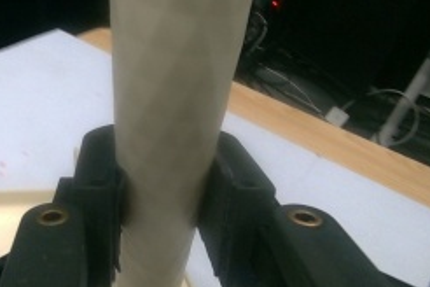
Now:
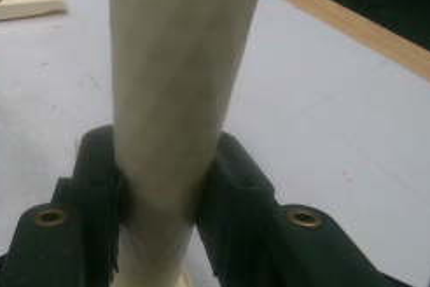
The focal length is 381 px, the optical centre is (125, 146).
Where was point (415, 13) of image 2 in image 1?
[345, 72]
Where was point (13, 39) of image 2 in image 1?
out of view
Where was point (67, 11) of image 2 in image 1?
hidden
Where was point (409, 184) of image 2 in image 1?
out of view
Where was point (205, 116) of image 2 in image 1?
on the gripper
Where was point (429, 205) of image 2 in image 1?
out of view
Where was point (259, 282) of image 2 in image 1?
on the gripper
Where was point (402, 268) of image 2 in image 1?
out of view
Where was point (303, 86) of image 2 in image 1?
out of view
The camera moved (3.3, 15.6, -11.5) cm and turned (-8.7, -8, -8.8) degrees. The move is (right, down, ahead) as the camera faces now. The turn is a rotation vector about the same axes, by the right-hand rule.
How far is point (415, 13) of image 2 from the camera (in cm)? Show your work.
Match in image 1: (345, 72)
Lens distortion: small
Without the rotation = (345, 72) rotated by (8.7, 8, 8.8) degrees = (448, 43)
Shift in x = 448 - 415 = 33 px
Pixels from centre = 448 - 125 = 323 px
Depth = (focal length * move right - pixels from centre * move ahead) / shift = (381 * 3.3 - 323 * (-11.5)) / 33 = (1257.3 - (-3714.5)) / 33 = 4971.8 / 33 = 150.7 cm
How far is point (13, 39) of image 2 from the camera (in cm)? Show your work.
Match in image 1: out of view, so can't triangulate
Depth by eye ≈ 37.7 cm
